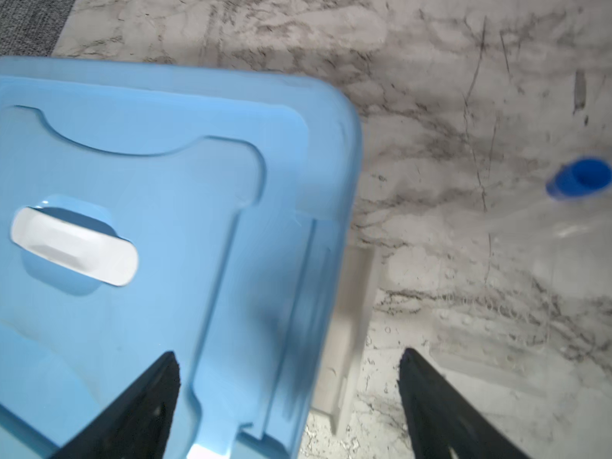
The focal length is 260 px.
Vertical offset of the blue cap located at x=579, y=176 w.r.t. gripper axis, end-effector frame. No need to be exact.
up by 5 cm
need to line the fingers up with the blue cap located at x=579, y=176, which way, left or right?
right
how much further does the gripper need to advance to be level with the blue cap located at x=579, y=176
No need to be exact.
5 cm
